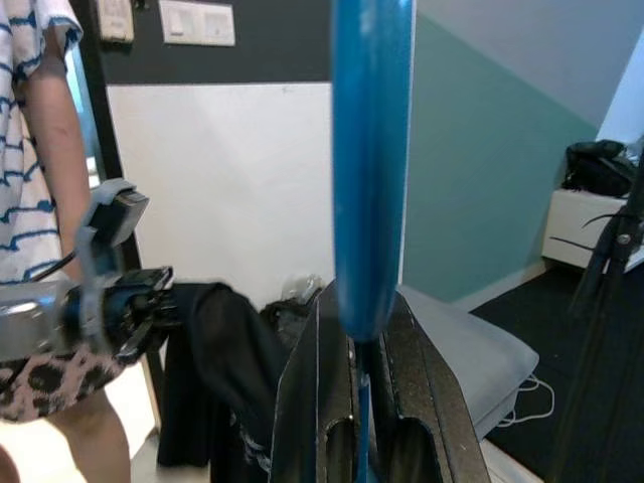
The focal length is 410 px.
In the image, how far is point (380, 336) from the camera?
0.251ft

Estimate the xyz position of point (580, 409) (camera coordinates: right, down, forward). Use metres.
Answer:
(0.409, 0.271, 0.645)

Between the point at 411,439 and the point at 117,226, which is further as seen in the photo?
the point at 117,226

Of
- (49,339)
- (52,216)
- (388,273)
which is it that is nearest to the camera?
(388,273)

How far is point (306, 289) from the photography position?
119.5 cm

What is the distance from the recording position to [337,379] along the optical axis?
7.0 cm

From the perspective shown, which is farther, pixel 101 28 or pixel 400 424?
pixel 101 28

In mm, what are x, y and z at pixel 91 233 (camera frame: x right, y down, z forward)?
(-187, -3, 332)

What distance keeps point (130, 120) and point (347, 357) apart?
938 mm

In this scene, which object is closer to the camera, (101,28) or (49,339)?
(49,339)

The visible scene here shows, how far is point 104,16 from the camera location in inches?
30.81

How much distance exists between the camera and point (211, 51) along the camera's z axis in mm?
921

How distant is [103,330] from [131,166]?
666 millimetres

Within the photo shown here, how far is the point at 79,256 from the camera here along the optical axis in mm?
333

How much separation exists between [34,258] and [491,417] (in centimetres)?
97.7

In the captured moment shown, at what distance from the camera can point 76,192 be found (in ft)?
2.205

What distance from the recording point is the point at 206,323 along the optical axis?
1.055 feet

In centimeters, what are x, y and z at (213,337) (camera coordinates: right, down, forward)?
(-8.3, 7.8, 31.8)

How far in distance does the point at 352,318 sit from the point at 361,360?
11mm

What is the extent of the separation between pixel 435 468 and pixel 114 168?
0.904 metres

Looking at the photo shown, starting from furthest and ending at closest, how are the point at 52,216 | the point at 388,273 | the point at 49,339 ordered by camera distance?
1. the point at 52,216
2. the point at 49,339
3. the point at 388,273

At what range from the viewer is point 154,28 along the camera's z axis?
2.782 feet

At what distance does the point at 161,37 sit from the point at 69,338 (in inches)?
29.36
